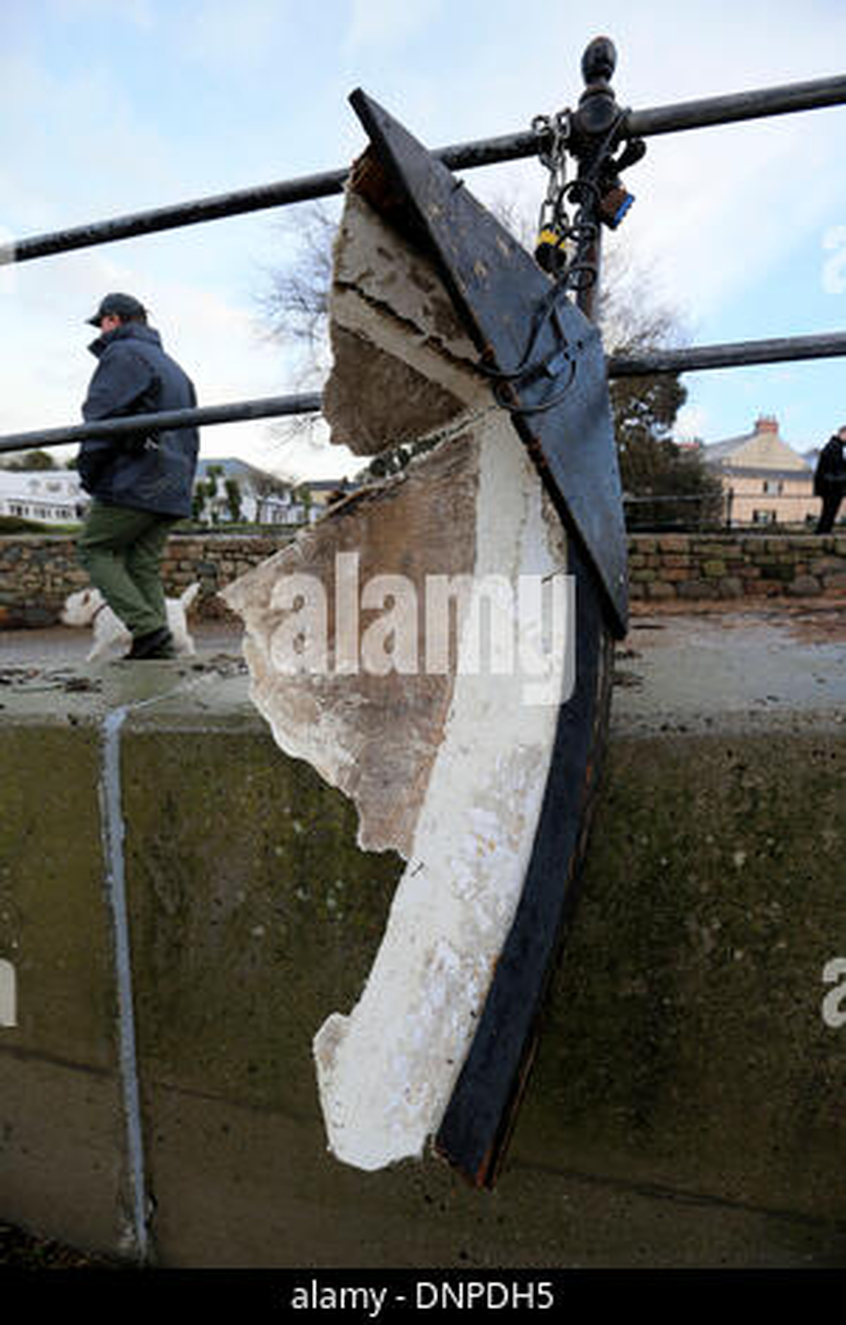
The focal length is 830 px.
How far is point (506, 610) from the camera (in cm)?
144.3
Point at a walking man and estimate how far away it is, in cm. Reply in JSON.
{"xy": [133, 472], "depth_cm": 352.5}
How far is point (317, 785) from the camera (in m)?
1.634
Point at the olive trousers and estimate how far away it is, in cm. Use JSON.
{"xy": [128, 562], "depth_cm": 400.1}
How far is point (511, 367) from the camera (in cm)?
130.3
